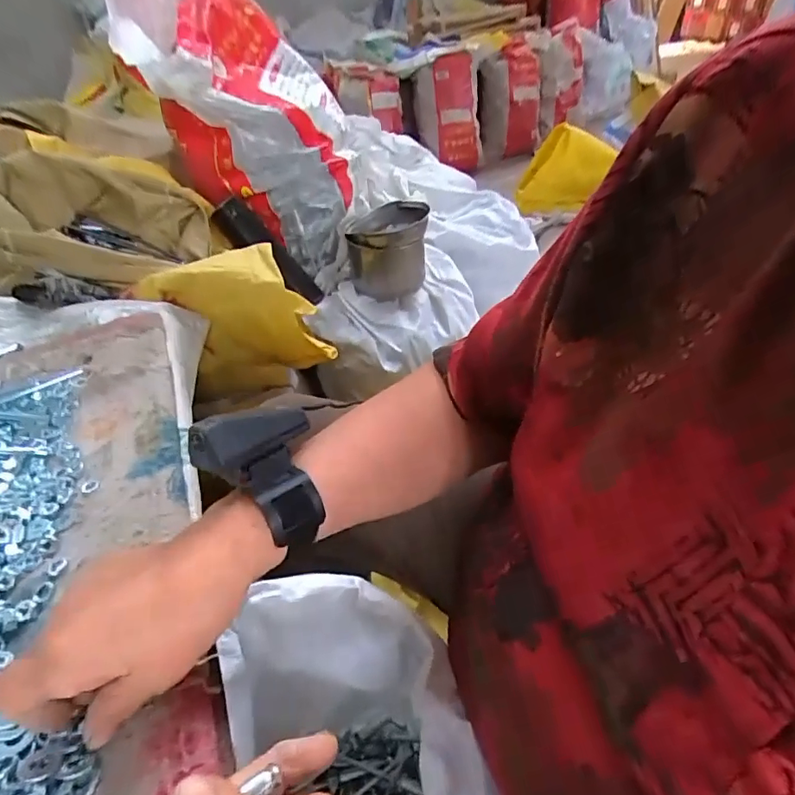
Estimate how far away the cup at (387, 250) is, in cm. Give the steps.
Endpoints: (388, 202), (388, 300)
Physical size ≈ 17.5 cm
Size in pixels = 300 - 202 = 98 px
Focal length ≈ 510 px
Distance = focal length × physical size / size in pixels = 510 × 17.5 / 98 = 91.1 cm
